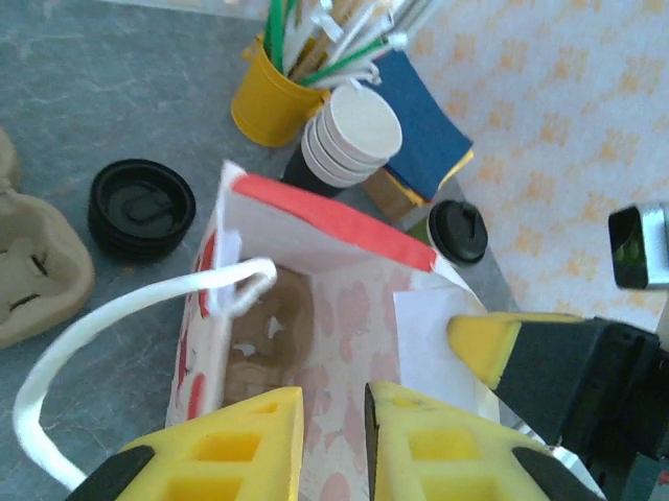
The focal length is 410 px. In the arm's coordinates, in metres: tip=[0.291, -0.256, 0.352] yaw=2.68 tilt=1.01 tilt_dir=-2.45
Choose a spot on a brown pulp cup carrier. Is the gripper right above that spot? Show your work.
Brown pulp cup carrier: at (45, 260)
Where the gripper would land: (129, 432)
Gap right in the image ≈ -0.092 m
Gap up in the image ≈ 0.127 m
Image right, in the arm's axes = (cos(yaw), sin(yaw)) = (cos(2.68), sin(2.68)) = (-0.895, 0.445)
Image up, in the arm's axes = (-sin(yaw), cos(yaw)) = (-0.445, -0.895)
Move = gap right * image right + gap up * image up = -0.092 * (-0.895, 0.445) + 0.127 * (-0.445, -0.895) = (0.026, -0.155) m
Goal = tip + move = (0.291, -0.256) + (0.026, -0.155) = (0.317, -0.411) m
Length of the move = sqrt(0.026^2 + (-0.155)^2) = 0.157 m
Lined up (within 0.02 m)? 0.157 >= 0.02, so no
